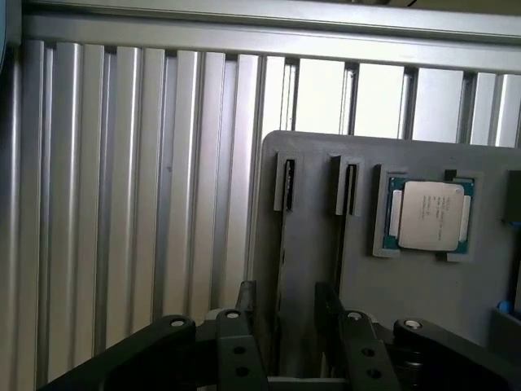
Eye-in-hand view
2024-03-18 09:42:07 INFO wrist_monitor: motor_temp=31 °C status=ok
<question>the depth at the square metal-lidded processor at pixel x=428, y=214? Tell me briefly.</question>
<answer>19.5 centimetres or so.</answer>
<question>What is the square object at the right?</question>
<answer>A computer processor</answer>
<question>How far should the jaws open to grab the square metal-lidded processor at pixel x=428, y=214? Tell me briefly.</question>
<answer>Somewhere near 3.8 centimetres.</answer>
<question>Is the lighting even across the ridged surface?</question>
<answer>No, brighter towards the upper right</answer>
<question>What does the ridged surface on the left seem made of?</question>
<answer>Shiny metal</answer>
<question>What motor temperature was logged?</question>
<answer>The logged motor temperature was 31 °C.</answer>
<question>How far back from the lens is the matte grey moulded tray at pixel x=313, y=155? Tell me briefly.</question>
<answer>About 20.8 centimetres.</answer>
